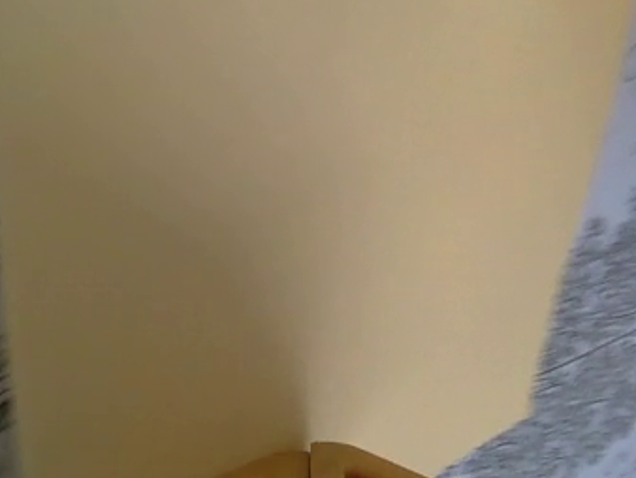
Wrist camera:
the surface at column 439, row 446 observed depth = 13.0 cm
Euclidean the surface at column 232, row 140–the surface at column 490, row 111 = 4.2 cm
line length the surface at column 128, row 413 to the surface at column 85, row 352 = 1.0 cm
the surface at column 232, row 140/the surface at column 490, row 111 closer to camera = the surface at column 232, row 140
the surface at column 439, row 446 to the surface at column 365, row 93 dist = 7.2 cm
